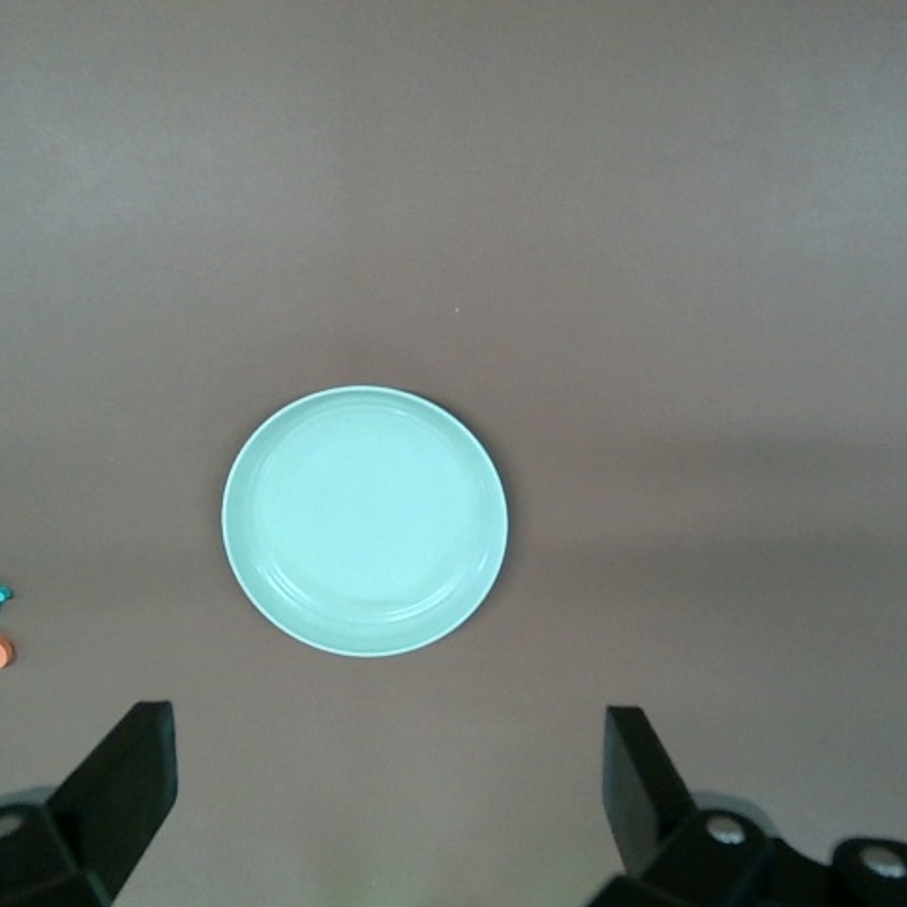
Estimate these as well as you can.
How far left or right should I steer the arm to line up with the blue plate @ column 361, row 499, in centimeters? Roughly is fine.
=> left by 5
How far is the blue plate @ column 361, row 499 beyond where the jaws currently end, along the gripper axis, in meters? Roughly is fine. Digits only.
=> 0.36
